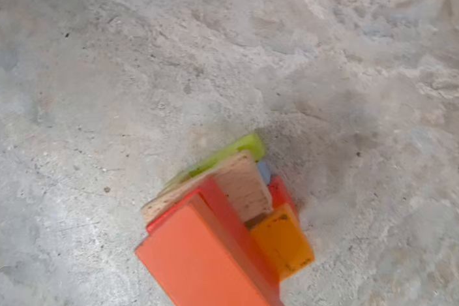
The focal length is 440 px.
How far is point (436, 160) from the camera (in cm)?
29.2
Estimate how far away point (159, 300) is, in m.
0.292
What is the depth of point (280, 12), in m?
0.291
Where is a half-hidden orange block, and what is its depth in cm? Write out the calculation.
Position in the image: (278, 235)
Edges: (268, 216), (301, 268)
Span in pixels = √((301 − 268)² + (268 − 216)²) = 62 px
Actual span ≈ 2.9 cm
Distance = focal length × actual span / span in pixels = 440 × 2.9 / 62 = 20.6 cm
